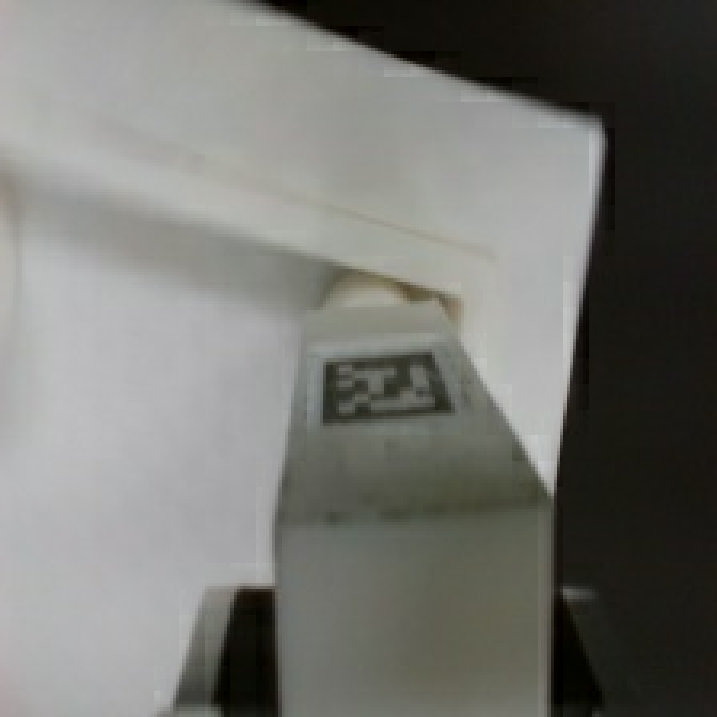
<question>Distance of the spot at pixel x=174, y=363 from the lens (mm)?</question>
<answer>146 millimeters</answer>
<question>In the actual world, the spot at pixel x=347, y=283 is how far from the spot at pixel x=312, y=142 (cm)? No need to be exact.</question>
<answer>3 centimeters</answer>
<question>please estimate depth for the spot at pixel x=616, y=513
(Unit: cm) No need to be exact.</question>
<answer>16 centimeters</answer>
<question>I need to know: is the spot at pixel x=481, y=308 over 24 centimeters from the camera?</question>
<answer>no</answer>
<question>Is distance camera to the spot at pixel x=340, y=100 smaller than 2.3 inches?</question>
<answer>no</answer>
